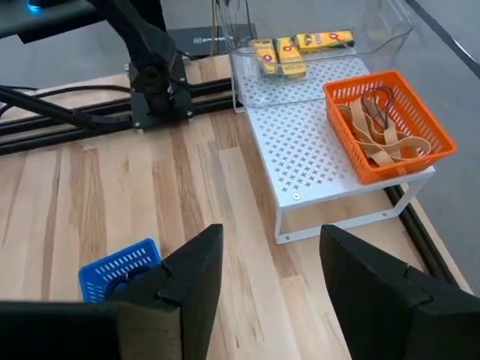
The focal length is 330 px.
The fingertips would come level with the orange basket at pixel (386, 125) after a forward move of 14.6 inches.
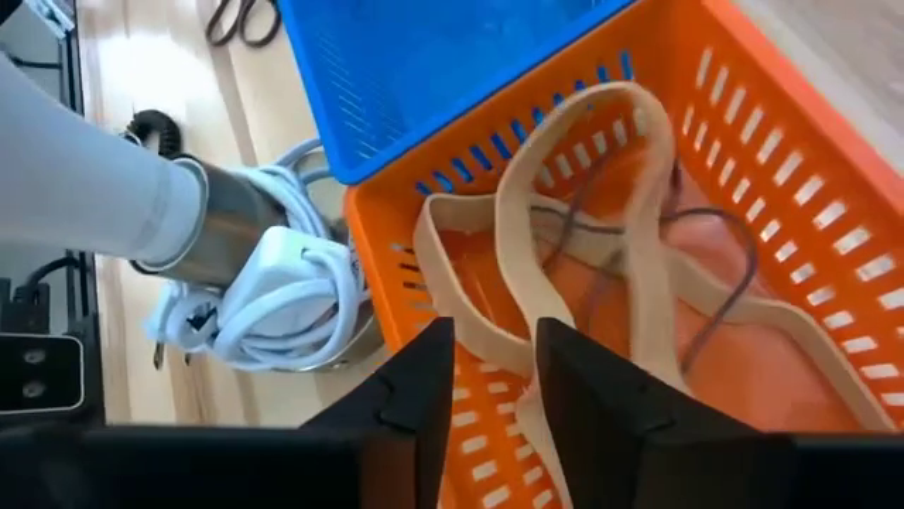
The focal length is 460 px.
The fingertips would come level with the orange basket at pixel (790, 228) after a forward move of 0.7 inches.
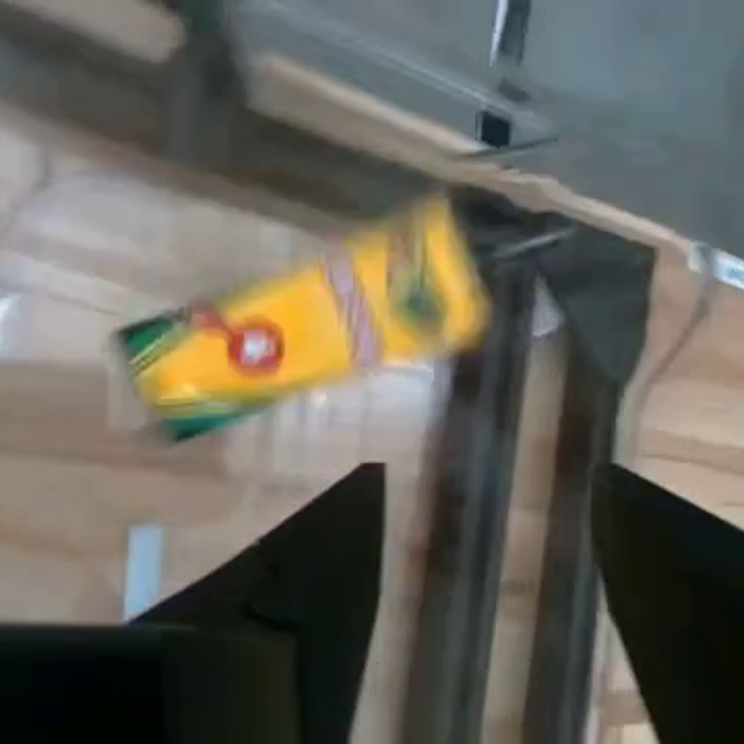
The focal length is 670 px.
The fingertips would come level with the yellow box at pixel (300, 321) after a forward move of 3.7 inches.
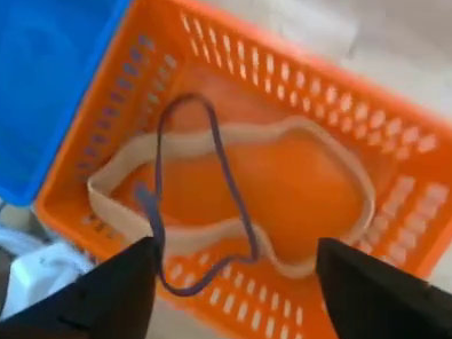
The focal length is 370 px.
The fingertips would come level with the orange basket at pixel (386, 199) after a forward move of 2.9 inches.
